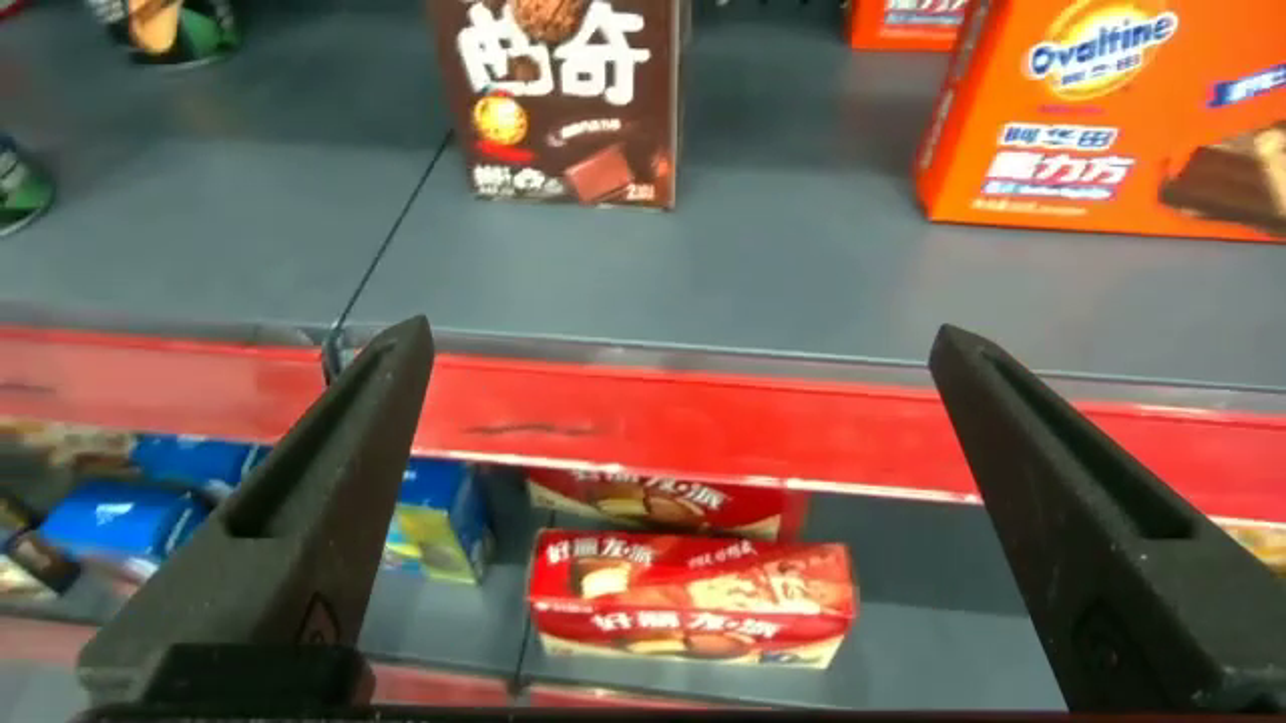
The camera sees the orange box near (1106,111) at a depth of 22.8 cm.
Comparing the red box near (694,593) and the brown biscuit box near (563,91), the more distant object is the red box.
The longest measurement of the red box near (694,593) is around 23.1 cm.
